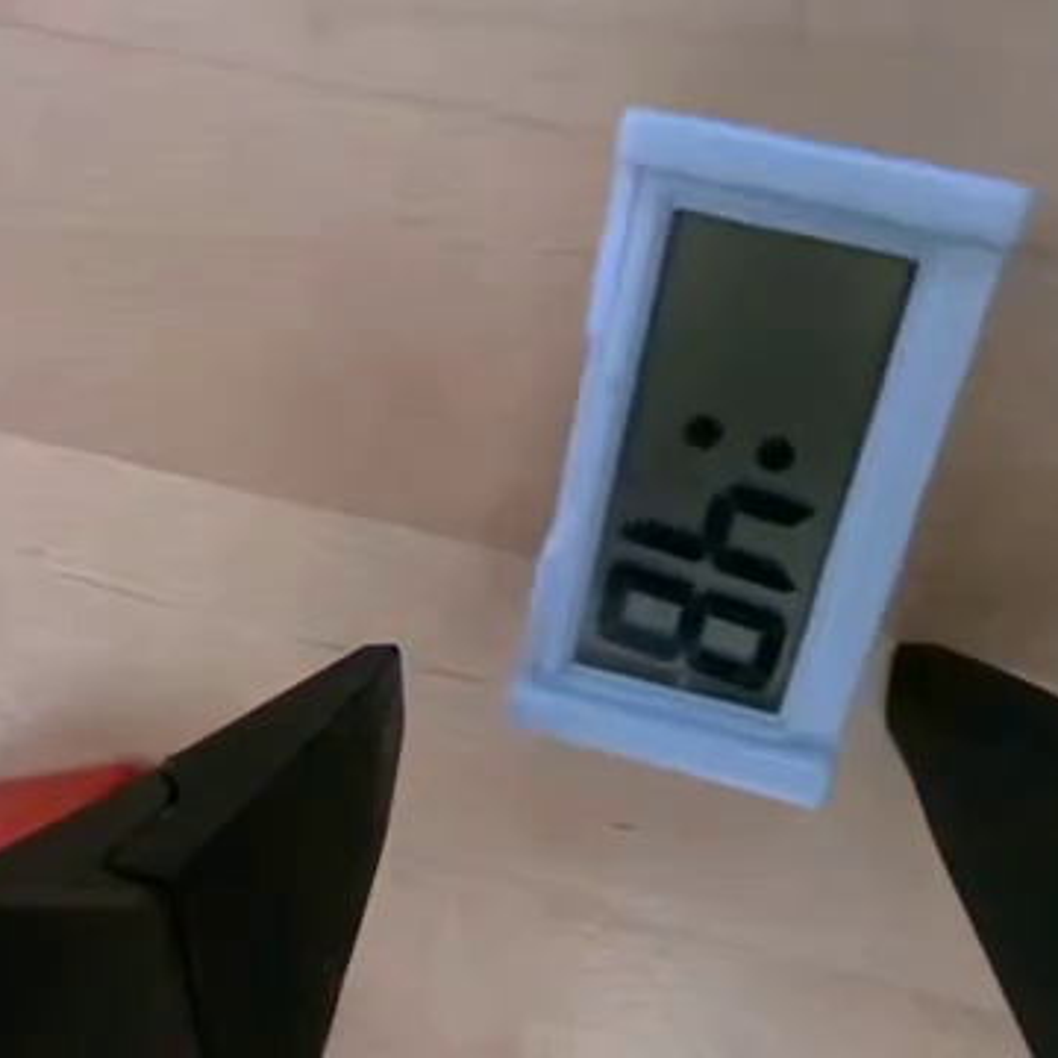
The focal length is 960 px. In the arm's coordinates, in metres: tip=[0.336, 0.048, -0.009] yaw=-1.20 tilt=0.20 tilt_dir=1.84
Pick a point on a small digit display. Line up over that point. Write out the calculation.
Small digit display: pixel (771, 504)
Where the gripper would land: (667, 683)
Offset right in the image ≈ 0.010 m
Offset up in the image ≈ 0.025 m
Image right, in the arm's axes = (cos(yaw), sin(yaw)) = (cos(-1.20), sin(-1.20)) = (0.362, -0.932)
Image up, in the arm's axes = (-sin(yaw), cos(yaw)) = (0.932, 0.362)
Move = offset right · image right + offset up · image up = 0.010 · (0.362, -0.932) + 0.025 · (0.932, 0.362) = (0.027, 0.000) m
New position = tip + move = (0.336, 0.048) + (0.027, 0.000) = (0.363, 0.048) m
Length of the move = √(0.027² + 0.000²) = 0.027 m
Lined up before the move (within 0.02 m)? 0.027 ≥ 0.02, so no
